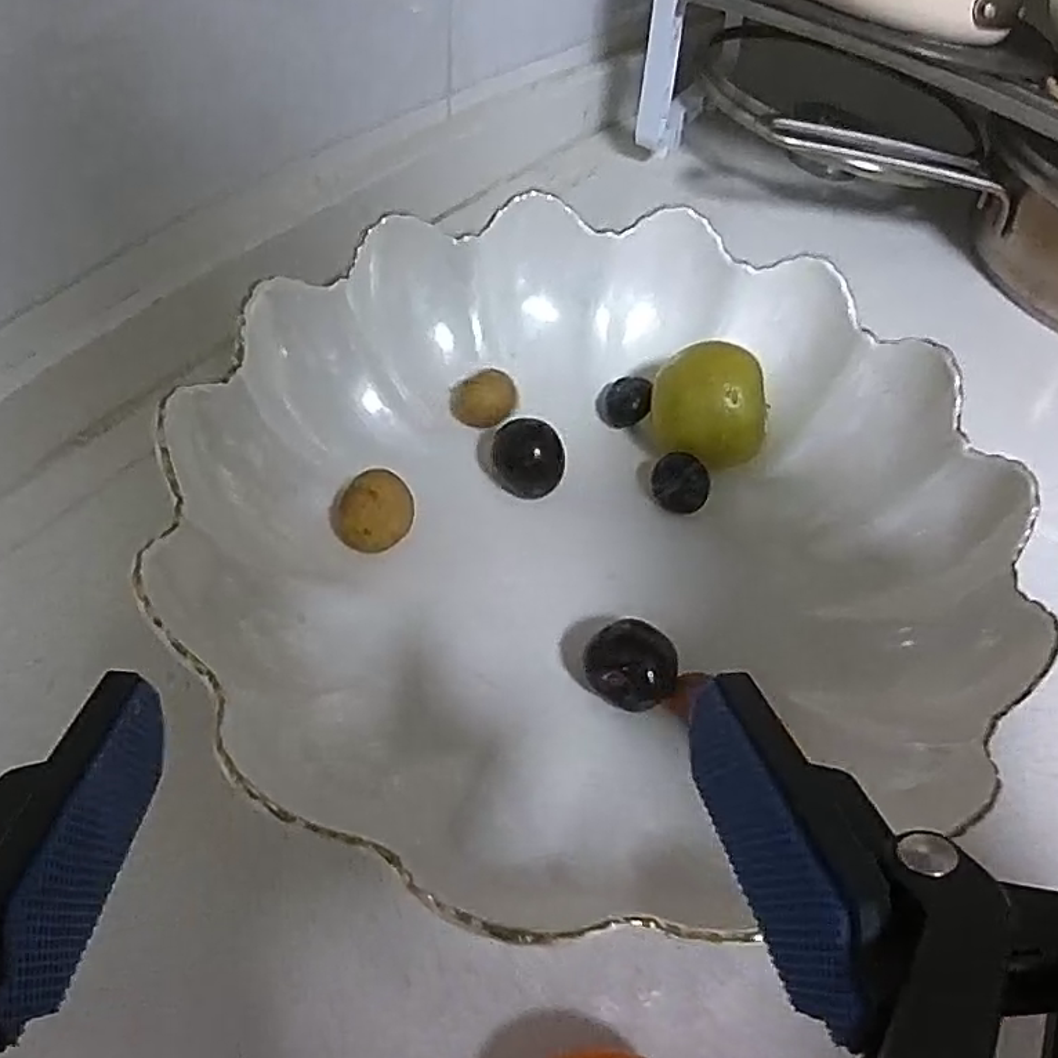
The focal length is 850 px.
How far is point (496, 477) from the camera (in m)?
0.315
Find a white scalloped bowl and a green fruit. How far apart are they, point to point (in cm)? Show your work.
White scalloped bowl: at (408, 709), depth ≈ 25.3 cm
Green fruit: at (707, 398), depth ≈ 29.1 cm
Offset across the image ≈ 14.5 cm
Depth offset = 29.1 - 25.3 = 3.8 cm
Total distance = √(offset across the image² + depth offset²) = √(14.5² + 3.8²) = 15.0 cm
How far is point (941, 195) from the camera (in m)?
0.496
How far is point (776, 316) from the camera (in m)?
0.321
